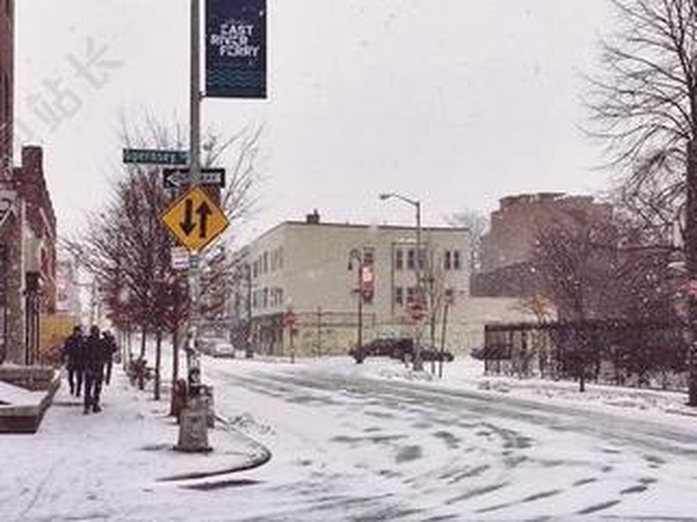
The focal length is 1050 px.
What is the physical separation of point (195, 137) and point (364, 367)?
4658cm

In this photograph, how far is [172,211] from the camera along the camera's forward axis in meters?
15.0

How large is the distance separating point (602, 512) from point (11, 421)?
11070 mm

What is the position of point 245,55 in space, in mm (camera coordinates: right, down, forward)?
(-1517, -3030, 15783)

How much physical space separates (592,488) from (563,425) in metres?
9.20

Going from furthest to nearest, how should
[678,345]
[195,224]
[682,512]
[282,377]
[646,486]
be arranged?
[282,377]
[678,345]
[195,224]
[646,486]
[682,512]

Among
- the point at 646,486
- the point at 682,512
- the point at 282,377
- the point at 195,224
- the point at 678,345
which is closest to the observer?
the point at 682,512

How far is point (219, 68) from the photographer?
51.6 feet

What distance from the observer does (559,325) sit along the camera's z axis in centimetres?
4125

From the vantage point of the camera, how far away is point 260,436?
18.7 m

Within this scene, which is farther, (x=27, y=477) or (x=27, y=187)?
(x=27, y=187)

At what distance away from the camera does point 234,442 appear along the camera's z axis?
55.5 feet

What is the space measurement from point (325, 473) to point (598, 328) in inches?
1086

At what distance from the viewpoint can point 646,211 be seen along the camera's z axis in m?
41.2

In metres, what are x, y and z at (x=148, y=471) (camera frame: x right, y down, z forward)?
(-2.59, 2.72, 13.59)

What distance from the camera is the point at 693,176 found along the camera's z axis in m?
31.5

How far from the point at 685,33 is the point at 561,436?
23.9 metres

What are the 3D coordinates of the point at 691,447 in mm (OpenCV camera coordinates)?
(5773, 3133, 17537)

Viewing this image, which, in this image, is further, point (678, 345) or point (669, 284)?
point (669, 284)

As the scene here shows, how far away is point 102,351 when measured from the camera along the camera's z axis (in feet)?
79.2

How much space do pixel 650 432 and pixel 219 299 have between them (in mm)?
15726

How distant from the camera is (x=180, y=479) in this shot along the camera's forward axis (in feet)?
42.2

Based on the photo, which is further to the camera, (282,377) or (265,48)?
(282,377)
